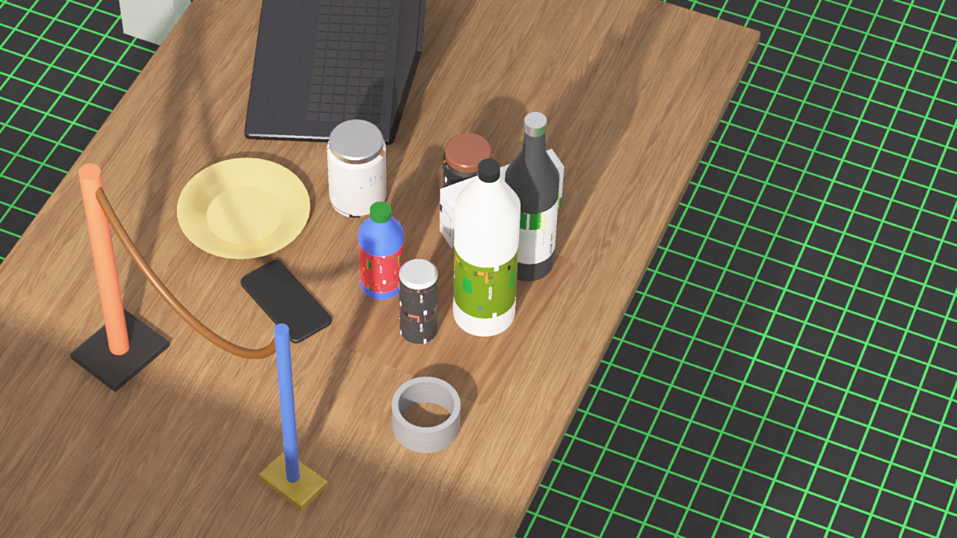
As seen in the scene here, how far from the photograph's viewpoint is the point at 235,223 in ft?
10.971

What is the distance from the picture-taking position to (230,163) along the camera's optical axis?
3.397 metres

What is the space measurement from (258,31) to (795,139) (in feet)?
4.348

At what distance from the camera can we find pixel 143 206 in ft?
11.044

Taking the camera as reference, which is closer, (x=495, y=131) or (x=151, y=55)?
(x=495, y=131)

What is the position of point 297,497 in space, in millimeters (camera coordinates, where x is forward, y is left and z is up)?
(3036, 239, -303)

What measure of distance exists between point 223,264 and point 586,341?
0.537 m

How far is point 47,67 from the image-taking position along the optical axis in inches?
179.66

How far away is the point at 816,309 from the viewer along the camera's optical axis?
4.217 m

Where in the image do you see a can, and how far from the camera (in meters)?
[418,301], 3.135 meters

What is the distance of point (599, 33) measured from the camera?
11.840ft

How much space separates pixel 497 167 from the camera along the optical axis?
9.888 feet

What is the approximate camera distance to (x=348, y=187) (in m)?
3.302

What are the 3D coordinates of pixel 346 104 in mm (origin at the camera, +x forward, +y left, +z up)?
(3486, 201, 251)

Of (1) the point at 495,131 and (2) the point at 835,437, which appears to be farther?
(2) the point at 835,437

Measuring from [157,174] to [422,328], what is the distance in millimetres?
509

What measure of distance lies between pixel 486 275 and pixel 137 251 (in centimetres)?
48.2

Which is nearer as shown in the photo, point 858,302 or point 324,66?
point 324,66
